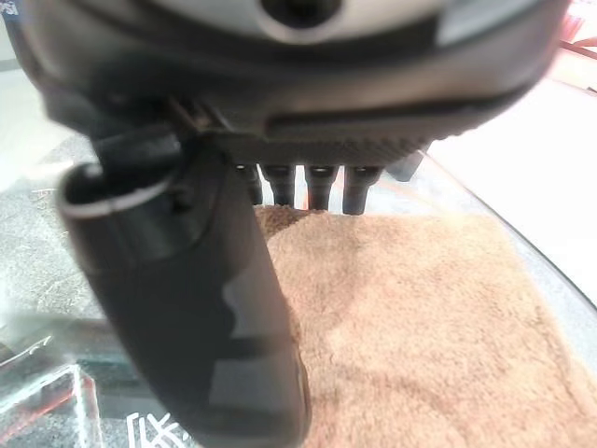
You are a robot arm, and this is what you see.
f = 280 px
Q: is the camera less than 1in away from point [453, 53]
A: Nope
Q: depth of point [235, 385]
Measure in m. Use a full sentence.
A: The distance between the lens and point [235, 385] is 0.071m.
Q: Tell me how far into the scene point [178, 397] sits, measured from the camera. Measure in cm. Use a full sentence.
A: From the lens, point [178, 397] is about 6.7cm away.
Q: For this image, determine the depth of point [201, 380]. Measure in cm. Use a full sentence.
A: Point [201, 380] is at a depth of 6.6cm.
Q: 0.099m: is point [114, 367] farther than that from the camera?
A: Yep
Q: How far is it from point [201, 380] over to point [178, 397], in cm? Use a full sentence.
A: The vector from point [201, 380] to point [178, 397] has a length of 0.7cm.
